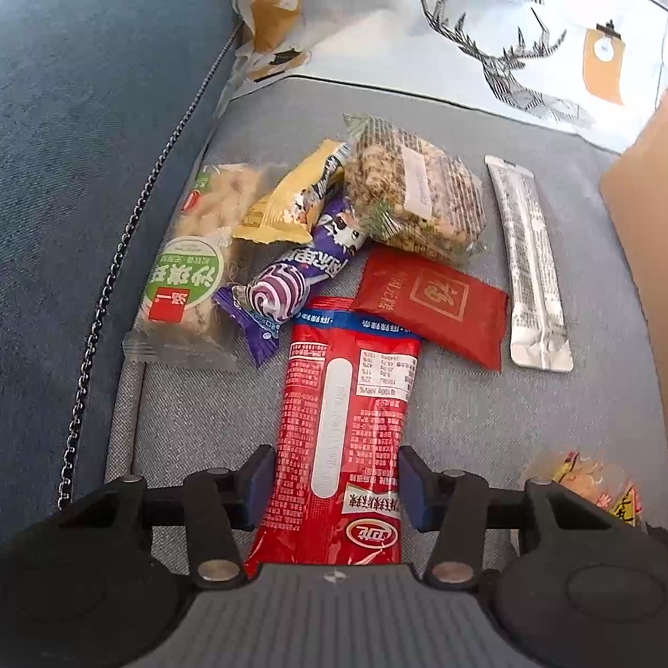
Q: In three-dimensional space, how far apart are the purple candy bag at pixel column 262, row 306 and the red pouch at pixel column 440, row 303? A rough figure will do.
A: 9 cm
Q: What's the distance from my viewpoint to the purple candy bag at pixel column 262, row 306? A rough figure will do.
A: 17 cm
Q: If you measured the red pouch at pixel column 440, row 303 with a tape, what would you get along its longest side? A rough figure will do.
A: 8 cm
